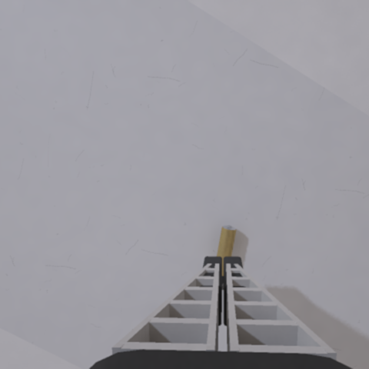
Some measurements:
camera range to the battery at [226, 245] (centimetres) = 16.3
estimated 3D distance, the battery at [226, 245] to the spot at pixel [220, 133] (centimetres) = 7.7
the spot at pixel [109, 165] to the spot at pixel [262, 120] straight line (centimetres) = 11.2
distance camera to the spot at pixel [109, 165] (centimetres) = 17.7
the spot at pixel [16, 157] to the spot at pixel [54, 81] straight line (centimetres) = 5.9
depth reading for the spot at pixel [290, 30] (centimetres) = 15.4
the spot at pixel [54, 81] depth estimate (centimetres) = 17.5
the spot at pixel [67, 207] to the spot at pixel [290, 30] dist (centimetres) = 19.7
